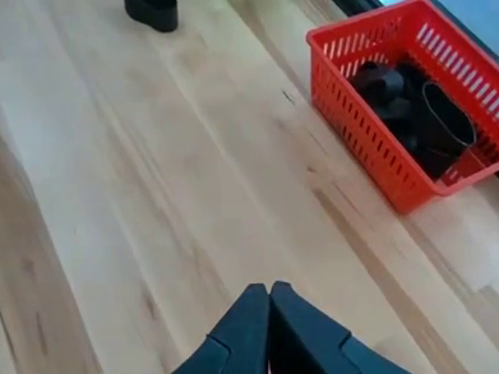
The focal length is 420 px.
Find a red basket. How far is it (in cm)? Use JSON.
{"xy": [405, 31], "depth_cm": 33.5}
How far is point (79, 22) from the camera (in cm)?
36.8
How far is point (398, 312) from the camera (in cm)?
26.7
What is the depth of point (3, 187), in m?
0.289
